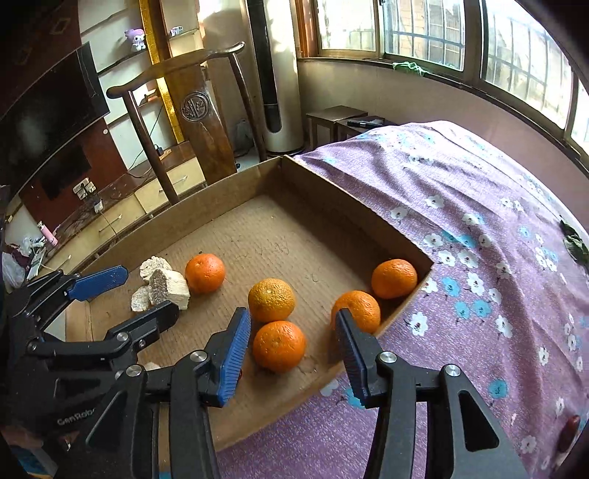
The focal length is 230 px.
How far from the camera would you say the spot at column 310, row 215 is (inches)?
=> 9.1 inches.
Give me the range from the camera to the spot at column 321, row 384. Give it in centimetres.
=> 11.1 centimetres.
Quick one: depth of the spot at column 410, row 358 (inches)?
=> 5.6 inches.
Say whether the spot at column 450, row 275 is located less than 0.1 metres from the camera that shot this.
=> No.
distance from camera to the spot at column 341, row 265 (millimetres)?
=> 194 millimetres.
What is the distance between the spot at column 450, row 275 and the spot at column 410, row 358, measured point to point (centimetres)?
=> 9.6 centimetres.
